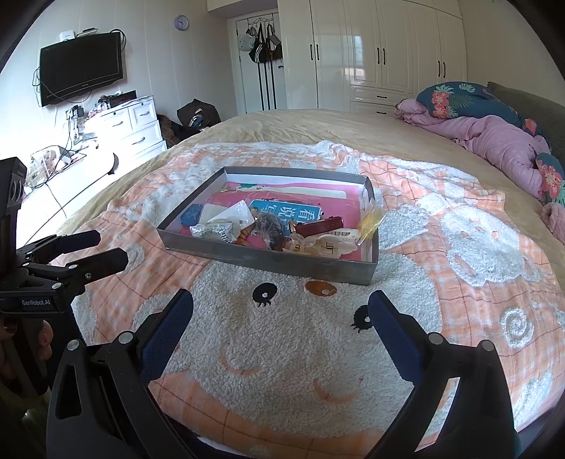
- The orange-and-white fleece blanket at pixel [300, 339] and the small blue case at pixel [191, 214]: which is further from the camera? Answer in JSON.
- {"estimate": "small blue case"}
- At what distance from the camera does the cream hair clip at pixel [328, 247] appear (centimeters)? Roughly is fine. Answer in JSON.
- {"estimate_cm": 26}
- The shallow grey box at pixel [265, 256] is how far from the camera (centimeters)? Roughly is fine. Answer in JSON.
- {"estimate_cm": 25}
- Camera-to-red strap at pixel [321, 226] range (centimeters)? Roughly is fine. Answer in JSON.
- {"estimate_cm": 27}
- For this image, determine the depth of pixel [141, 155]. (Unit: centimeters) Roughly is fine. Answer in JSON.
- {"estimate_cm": 132}
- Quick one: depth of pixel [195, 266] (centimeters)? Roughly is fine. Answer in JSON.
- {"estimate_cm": 28}
